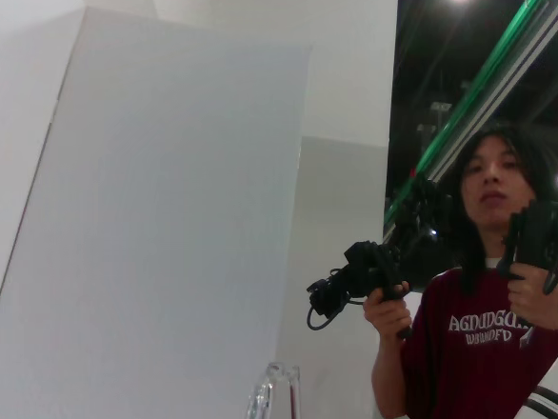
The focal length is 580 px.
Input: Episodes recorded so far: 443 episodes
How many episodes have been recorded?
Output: 443 episodes
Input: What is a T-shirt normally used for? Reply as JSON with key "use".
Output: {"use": "wearing on the upper body"}
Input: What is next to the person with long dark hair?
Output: A large white panel
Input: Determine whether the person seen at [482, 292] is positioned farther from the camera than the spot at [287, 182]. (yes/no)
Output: yes
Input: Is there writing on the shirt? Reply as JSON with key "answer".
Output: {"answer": "yes"}
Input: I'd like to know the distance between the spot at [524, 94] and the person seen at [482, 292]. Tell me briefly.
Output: Around 429.0 cm.
